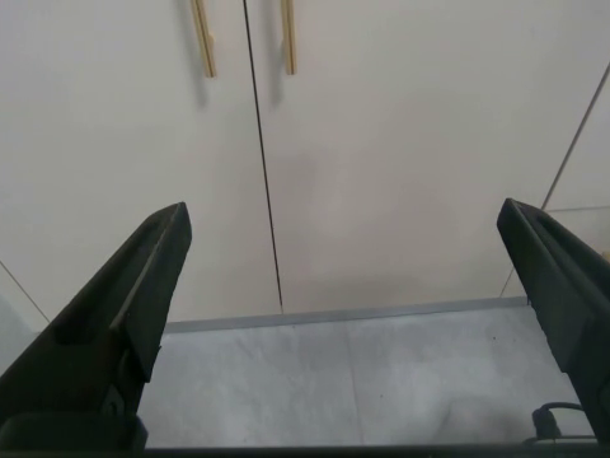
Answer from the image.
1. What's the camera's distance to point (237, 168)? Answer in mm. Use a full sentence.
Seen from the camera, point (237, 168) lies at a depth of 521 millimetres.
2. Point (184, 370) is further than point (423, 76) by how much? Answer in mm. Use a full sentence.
Behind point (423, 76), at a greater camera distance, sits point (184, 370), by 309 millimetres.
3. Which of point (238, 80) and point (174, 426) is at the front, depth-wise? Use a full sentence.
Between point (238, 80) and point (174, 426), the lens is nearest to point (238, 80).
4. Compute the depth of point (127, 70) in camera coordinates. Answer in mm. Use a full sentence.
From the look of it, point (127, 70) is 427 millimetres from the camera.
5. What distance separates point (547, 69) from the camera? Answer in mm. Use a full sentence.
From the lens, point (547, 69) is about 465 millimetres away.
